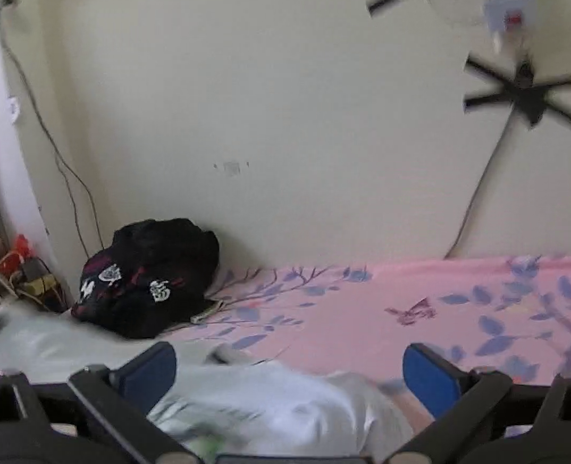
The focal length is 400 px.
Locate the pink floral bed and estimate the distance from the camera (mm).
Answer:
[522,324], 379 mm

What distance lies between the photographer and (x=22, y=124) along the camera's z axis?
87.7 centimetres

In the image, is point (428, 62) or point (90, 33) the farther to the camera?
point (90, 33)

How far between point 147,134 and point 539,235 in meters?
0.789

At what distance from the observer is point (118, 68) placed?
81.4 centimetres

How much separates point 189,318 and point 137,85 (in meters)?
0.521

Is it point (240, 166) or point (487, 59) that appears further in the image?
point (240, 166)

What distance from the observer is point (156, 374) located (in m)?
0.114

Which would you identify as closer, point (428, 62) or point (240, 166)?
point (428, 62)

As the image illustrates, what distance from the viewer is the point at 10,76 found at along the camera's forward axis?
84.5 centimetres

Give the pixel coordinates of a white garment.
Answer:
[283,409]

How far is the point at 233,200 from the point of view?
757 millimetres

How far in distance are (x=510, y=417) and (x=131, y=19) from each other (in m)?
0.945

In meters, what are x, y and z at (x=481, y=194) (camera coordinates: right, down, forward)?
(0.278, -0.056, 0.511)

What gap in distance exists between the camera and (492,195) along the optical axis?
504mm

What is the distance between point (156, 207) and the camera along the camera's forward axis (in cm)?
89.0

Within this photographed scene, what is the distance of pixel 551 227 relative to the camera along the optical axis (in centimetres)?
46.1

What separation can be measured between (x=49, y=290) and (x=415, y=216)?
90.9cm

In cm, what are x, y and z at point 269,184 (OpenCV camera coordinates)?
(-2.8, -8.5, 70.3)
